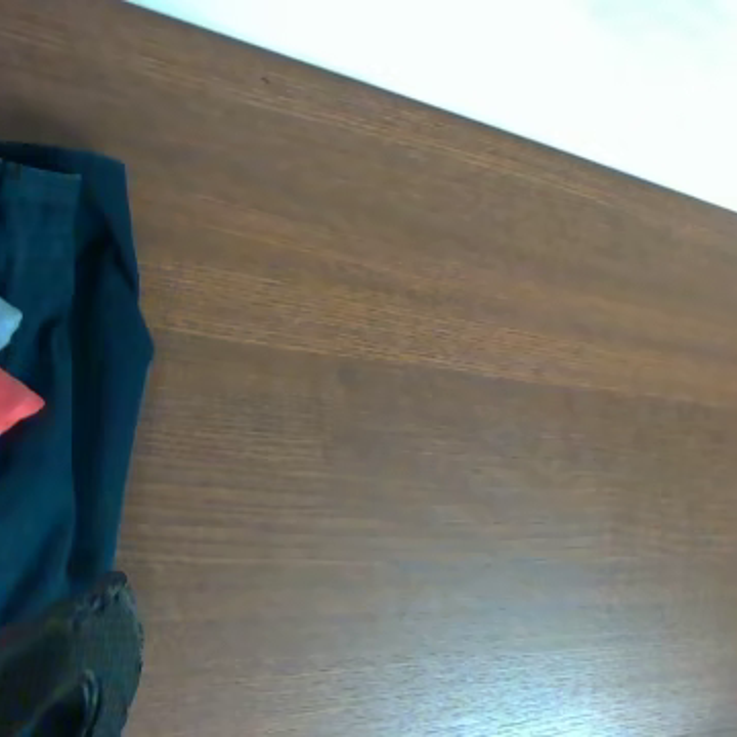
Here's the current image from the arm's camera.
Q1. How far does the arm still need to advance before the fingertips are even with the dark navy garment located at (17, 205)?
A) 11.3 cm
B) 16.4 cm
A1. B

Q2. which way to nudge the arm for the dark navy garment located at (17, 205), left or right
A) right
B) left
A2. B

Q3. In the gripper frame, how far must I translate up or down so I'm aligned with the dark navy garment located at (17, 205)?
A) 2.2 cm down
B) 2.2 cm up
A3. B

